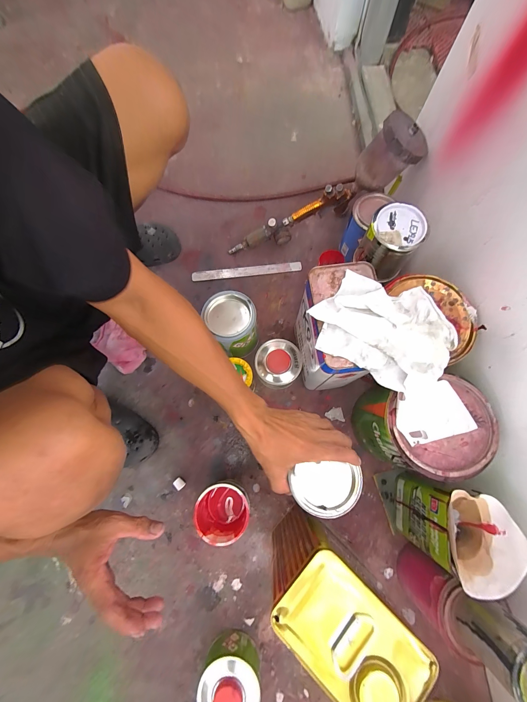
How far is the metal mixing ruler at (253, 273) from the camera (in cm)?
70.7
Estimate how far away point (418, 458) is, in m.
0.429
